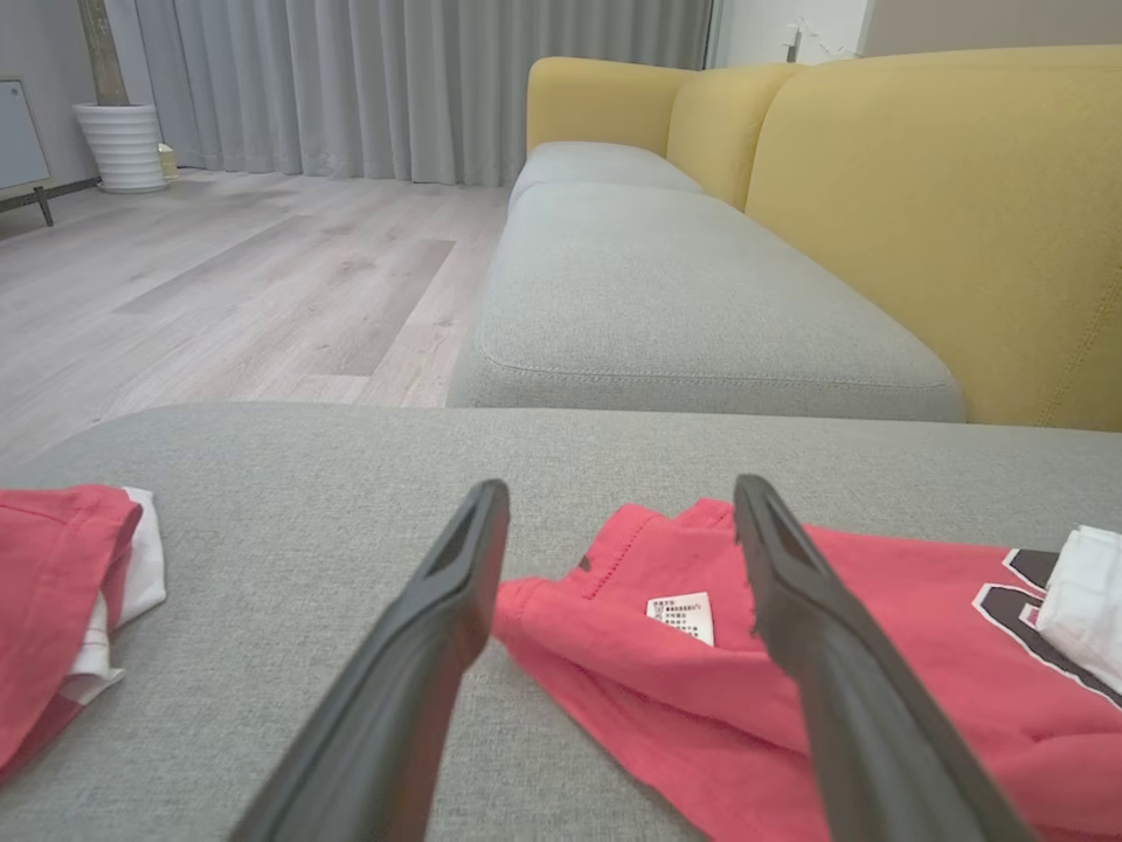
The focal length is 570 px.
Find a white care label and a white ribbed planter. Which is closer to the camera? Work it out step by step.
White care label: at (692, 612), depth ≈ 22.2 cm
White ribbed planter: at (120, 126), depth ≈ 248.6 cm
Depths: 22.2 < 248.6
Closer: white care label
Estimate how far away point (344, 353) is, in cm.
131.8
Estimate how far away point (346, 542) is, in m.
0.266
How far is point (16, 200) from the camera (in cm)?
219.7
